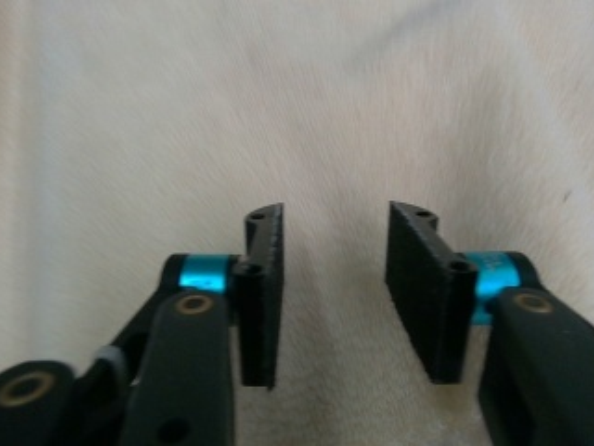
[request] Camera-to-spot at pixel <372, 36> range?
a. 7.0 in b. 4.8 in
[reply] a. 7.0 in
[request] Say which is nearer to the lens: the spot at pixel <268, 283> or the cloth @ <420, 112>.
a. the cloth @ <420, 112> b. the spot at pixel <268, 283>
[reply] b. the spot at pixel <268, 283>
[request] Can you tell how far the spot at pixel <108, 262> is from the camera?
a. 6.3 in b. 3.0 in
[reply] a. 6.3 in
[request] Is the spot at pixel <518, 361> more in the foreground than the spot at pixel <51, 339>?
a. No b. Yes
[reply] b. Yes
